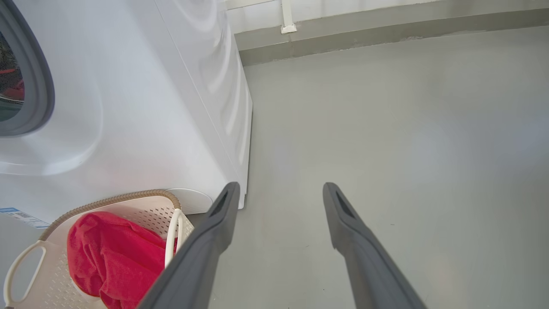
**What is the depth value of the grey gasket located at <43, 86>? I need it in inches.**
9.9 in

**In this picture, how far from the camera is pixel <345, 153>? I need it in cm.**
57.0 cm

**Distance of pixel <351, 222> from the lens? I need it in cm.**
8.0 cm

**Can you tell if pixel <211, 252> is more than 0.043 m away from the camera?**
Yes

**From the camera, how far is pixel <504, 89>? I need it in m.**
0.608 m

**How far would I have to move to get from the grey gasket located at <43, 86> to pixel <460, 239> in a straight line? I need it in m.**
0.706 m

